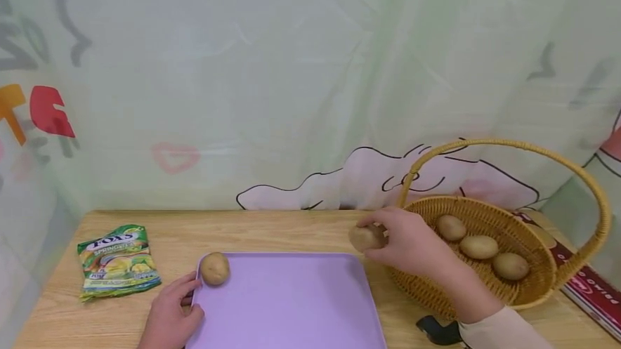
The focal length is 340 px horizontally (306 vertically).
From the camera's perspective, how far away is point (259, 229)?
27.18 inches

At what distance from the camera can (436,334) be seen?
453 mm

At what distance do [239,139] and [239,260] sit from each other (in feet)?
0.817

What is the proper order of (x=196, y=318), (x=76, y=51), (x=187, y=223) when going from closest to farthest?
(x=76, y=51) < (x=196, y=318) < (x=187, y=223)

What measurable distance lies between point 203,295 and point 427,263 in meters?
0.356

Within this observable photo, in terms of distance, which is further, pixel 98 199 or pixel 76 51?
pixel 98 199

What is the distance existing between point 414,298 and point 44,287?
0.643 meters

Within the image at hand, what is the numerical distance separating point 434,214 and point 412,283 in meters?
0.192

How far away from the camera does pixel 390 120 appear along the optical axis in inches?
23.69

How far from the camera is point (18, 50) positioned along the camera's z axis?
416mm

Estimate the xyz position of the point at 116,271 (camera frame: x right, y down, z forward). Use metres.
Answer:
(-0.338, 0.188, 0.531)

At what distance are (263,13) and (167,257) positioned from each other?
0.489 metres

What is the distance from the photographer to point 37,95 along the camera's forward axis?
1.530 ft

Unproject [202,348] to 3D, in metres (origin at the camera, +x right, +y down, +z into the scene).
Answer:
(-0.161, 0.293, 0.475)

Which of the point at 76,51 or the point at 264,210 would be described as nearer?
the point at 76,51

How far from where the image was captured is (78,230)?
2.031 feet

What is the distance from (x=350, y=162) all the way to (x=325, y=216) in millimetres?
139

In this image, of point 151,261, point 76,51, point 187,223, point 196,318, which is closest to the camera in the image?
point 76,51

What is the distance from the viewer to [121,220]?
66.7cm

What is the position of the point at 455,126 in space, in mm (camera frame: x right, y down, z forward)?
(230, -85, 603)

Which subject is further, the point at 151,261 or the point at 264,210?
the point at 264,210

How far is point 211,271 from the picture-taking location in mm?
549

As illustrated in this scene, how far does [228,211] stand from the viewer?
72.4cm
